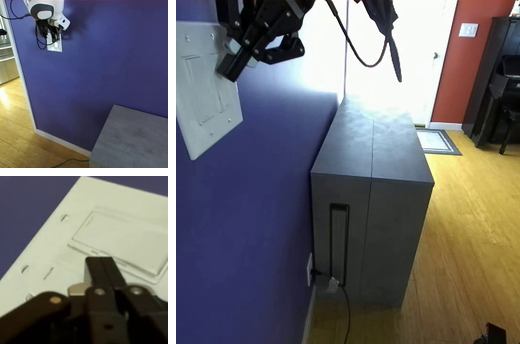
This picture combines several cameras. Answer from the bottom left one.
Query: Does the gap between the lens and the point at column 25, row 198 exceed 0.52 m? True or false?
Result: False
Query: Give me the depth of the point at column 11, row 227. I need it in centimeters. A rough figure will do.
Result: About 24 cm
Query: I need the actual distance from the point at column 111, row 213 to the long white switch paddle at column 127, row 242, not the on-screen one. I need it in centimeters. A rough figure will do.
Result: About 3 cm
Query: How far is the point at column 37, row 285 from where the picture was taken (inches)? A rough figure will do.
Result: About 8 in
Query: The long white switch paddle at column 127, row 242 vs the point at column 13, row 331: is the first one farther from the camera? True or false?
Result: True
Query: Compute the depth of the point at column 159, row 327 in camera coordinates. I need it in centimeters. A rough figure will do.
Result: About 10 cm
